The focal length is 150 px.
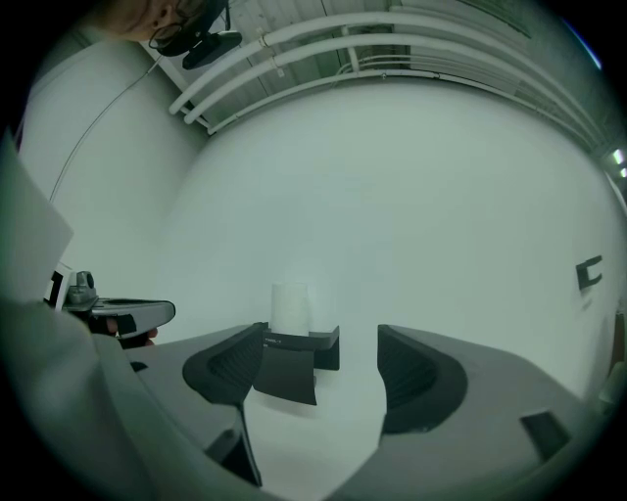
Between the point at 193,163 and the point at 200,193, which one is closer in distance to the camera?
the point at 200,193

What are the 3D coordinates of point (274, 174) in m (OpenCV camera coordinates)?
(-0.159, -0.301, 0.531)

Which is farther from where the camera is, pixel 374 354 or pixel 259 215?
pixel 259 215

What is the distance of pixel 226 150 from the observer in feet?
2.70

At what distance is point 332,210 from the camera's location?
0.40m

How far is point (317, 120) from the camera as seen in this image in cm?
60.7

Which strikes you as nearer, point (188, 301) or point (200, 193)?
point (188, 301)

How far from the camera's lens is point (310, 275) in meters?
0.35

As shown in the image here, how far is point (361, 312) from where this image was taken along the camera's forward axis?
294 mm

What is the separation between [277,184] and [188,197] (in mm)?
756

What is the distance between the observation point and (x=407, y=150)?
1.303 ft

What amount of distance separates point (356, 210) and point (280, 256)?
238mm

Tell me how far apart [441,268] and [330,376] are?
13.47 inches

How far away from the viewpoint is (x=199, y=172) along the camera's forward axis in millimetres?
854

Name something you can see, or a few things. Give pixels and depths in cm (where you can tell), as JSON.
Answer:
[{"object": "holder", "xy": [292, 366]}, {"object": "roll", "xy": [290, 306], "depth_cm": 25.9}]

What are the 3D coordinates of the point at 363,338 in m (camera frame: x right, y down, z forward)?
(0.102, 0.182, 0.274)

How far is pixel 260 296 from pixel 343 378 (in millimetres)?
284

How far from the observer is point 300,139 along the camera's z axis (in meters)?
0.58
